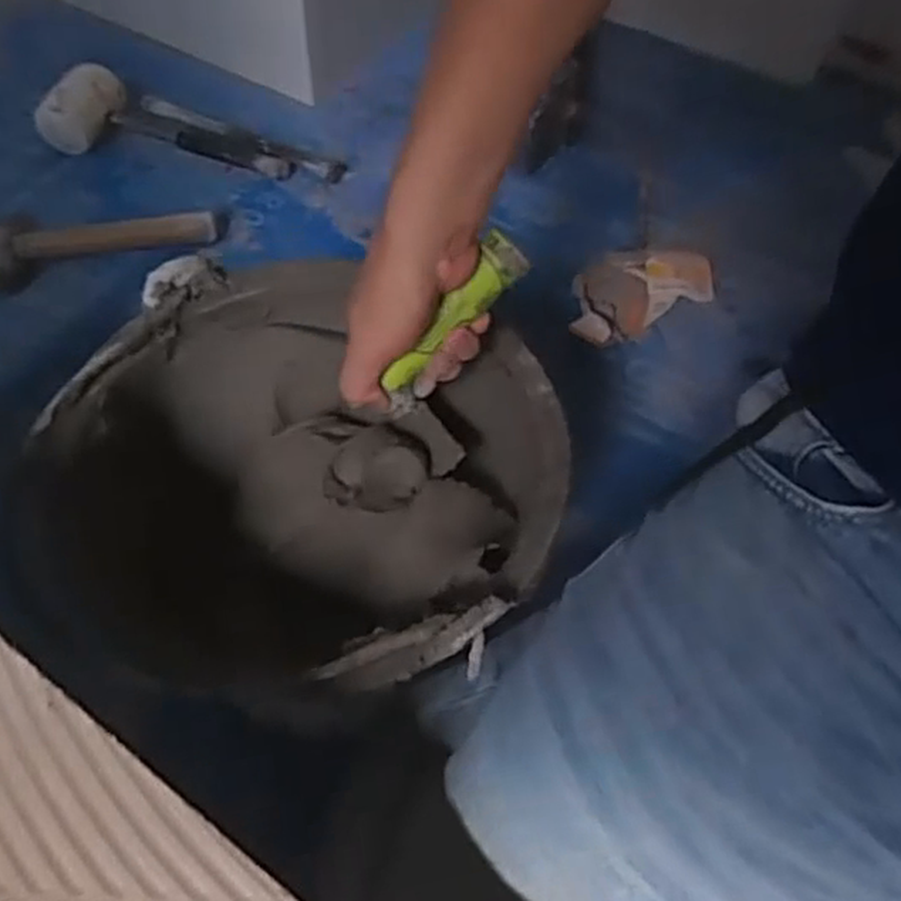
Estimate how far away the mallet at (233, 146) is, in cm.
106.2
